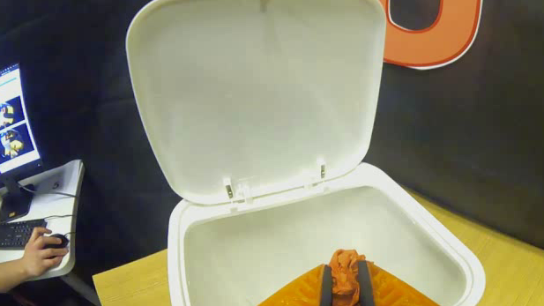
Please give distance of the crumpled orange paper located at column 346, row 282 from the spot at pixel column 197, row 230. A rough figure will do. 15 centimetres
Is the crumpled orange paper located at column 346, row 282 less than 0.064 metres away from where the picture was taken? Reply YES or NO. NO
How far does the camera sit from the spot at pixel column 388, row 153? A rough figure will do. 55 centimetres
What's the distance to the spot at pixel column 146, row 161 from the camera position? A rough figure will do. 73 centimetres
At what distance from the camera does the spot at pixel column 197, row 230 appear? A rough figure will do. 23 centimetres
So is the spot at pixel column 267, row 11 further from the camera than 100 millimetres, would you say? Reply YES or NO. YES
